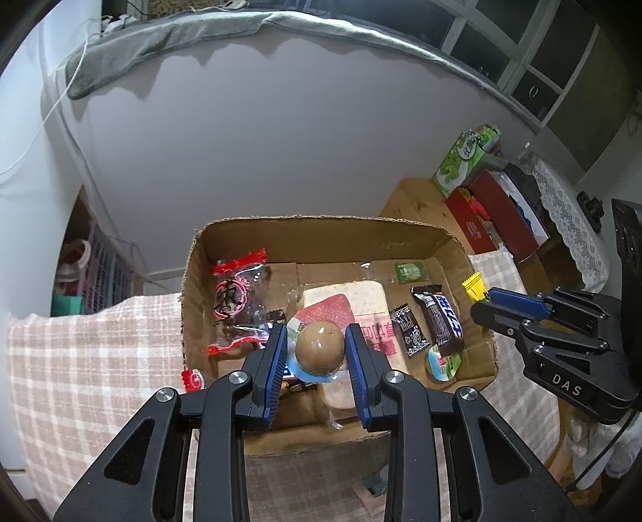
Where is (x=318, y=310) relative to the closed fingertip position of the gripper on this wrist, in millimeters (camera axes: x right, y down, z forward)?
(2, -11, 3)

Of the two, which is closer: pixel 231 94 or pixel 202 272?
pixel 202 272

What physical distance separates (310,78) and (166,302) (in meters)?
0.48

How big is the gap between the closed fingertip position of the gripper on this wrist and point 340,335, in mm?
17

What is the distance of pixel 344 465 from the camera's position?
0.17 meters

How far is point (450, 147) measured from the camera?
2.236ft

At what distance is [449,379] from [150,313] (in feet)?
1.02

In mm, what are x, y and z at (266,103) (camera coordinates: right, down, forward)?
(-105, -343, 432)

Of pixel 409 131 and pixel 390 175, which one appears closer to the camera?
pixel 409 131

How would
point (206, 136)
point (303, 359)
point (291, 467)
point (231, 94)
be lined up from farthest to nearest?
point (206, 136) > point (231, 94) > point (291, 467) > point (303, 359)

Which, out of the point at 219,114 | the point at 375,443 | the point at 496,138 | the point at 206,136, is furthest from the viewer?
the point at 496,138

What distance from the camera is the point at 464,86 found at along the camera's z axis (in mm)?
454

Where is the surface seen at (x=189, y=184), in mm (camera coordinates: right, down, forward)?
(-326, -213, 552)

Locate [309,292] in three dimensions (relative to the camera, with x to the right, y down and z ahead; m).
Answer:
(-0.006, 0.021, 0.200)

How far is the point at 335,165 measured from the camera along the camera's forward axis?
655 mm

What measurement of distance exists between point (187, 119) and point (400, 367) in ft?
1.84

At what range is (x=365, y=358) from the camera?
9.2cm

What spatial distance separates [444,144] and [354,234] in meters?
0.69

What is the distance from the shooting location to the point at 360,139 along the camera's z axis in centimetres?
59.1

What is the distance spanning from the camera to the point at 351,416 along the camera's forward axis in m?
0.16

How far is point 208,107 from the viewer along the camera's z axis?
393 millimetres

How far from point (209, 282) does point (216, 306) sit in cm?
3.3

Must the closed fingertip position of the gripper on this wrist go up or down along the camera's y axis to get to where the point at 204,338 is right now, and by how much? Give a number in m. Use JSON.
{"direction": "down", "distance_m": 0.021}

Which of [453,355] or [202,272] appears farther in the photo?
[453,355]

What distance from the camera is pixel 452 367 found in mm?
206

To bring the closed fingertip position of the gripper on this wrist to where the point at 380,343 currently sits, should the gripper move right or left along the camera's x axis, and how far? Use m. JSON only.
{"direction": "right", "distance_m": 0.053}

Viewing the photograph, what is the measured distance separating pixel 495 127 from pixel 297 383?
92.5 centimetres
